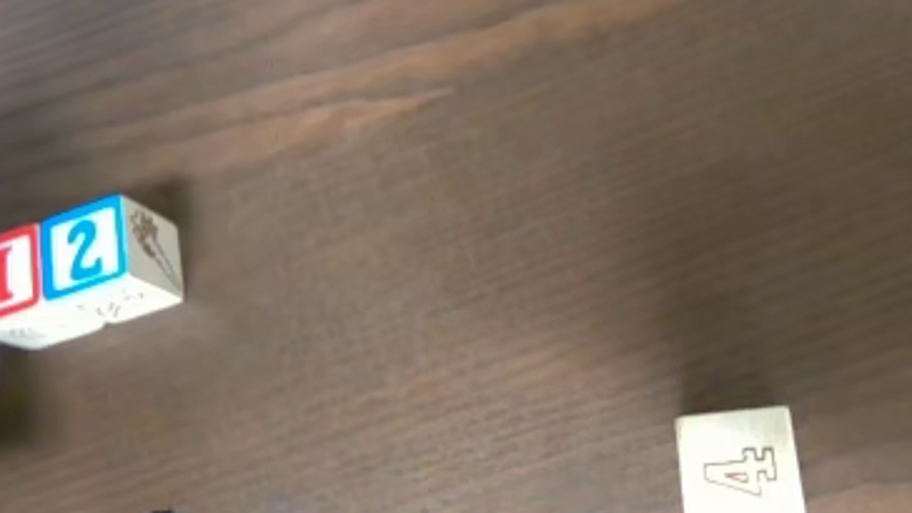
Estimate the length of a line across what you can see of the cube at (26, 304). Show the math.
Real size ~ 4.0 cm
Endpoints: (2, 232), (40, 346)
Size in pixels = sqrt((40 - 2)**2 + (346 - 232)**2) = 120 px
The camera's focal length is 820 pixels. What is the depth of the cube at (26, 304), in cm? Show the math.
Distance = focal length * real size / size in pixels = 820 * 4.0 / 120 = 27.3 cm
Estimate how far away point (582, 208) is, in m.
0.265
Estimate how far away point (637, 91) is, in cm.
27.5
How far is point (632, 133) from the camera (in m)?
0.270
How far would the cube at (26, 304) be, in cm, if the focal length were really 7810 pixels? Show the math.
Distance = focal length * real size / size in pixels = 7810 * 4.0 / 120 = 260.3 cm
